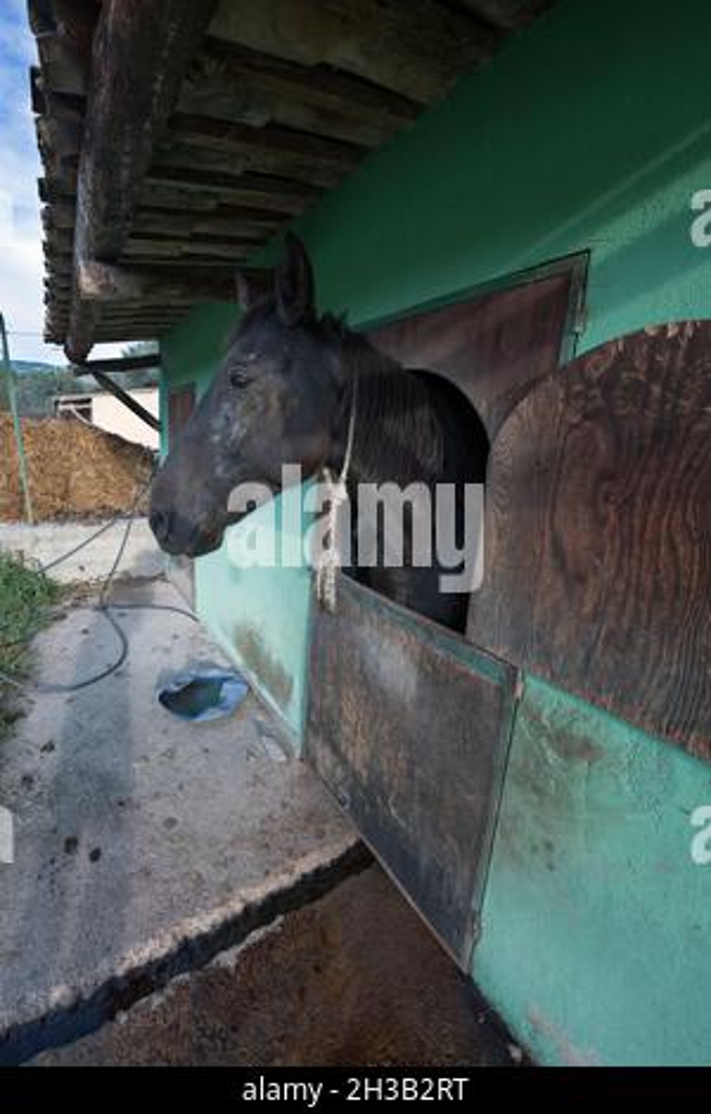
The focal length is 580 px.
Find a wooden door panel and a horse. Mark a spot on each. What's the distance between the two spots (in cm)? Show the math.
Wooden door panel: pixel (489, 342), depth ≈ 139.5 cm
Horse: pixel (321, 430), depth ≈ 157.0 cm
Difference across the image ≈ 45.0 cm
Depth difference = 157.0 − 139.5 = 17.5 cm
Straight-line distance = √(difference across the image² + depth difference²) = √(45.0² + 17.5²) = 48.3 cm
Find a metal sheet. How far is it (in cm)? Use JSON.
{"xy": [411, 747], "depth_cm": 165.1}
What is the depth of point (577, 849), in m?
1.258
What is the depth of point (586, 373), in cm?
104.3
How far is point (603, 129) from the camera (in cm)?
112.3
